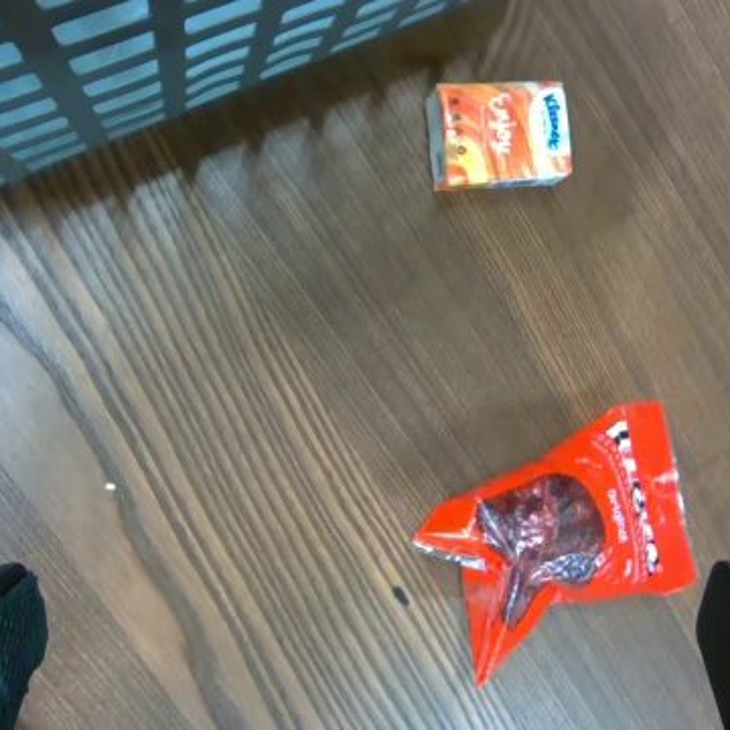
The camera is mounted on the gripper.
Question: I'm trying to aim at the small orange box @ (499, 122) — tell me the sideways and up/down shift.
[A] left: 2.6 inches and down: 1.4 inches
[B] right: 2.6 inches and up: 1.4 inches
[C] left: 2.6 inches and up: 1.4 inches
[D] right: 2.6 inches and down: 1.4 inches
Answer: B

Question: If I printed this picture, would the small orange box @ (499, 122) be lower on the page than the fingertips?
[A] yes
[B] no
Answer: B

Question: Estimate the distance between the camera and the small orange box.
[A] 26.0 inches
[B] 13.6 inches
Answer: B

